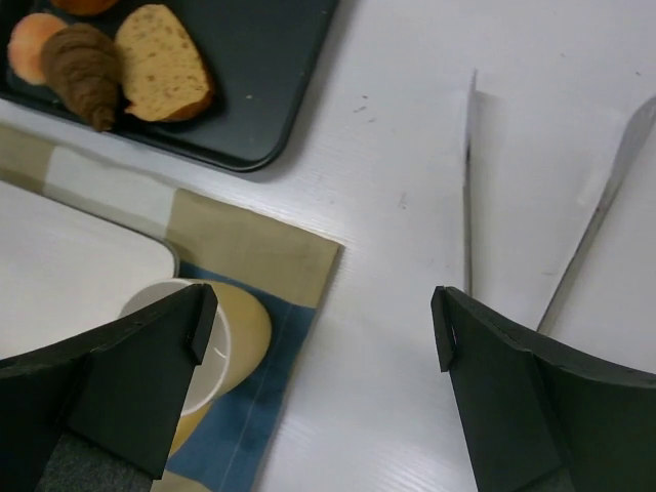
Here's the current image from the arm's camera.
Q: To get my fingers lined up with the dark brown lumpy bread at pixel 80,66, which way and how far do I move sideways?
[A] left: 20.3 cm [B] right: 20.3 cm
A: [A] left: 20.3 cm
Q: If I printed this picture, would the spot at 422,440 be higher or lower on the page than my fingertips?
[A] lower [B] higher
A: [A] lower
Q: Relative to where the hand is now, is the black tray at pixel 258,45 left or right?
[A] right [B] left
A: [B] left
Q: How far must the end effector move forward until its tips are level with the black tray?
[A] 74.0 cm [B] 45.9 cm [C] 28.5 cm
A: [C] 28.5 cm
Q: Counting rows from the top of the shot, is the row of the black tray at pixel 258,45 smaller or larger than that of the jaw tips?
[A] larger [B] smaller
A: [B] smaller
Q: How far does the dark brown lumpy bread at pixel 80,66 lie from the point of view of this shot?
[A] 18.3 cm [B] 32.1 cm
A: [B] 32.1 cm
